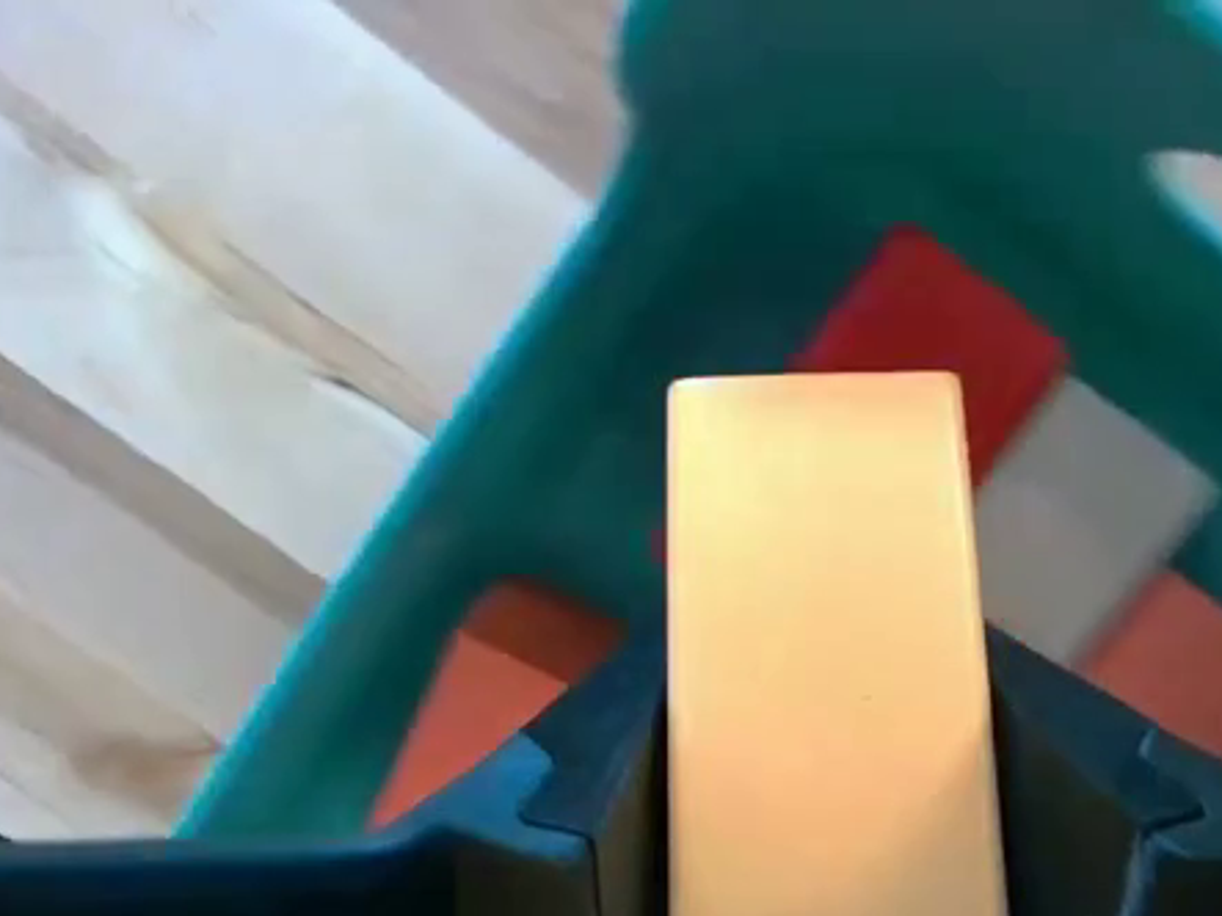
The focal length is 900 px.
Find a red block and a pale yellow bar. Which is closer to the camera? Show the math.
Red block: at (922, 315), depth ~ 13.4 cm
Pale yellow bar: at (837, 881), depth ~ 7.6 cm
Comparison: 7.6 < 13.4
Closer: pale yellow bar
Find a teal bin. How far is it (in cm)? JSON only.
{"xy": [842, 120], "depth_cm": 14.2}
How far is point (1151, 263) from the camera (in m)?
0.148
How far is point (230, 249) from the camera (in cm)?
16.0
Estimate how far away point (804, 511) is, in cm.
8.6
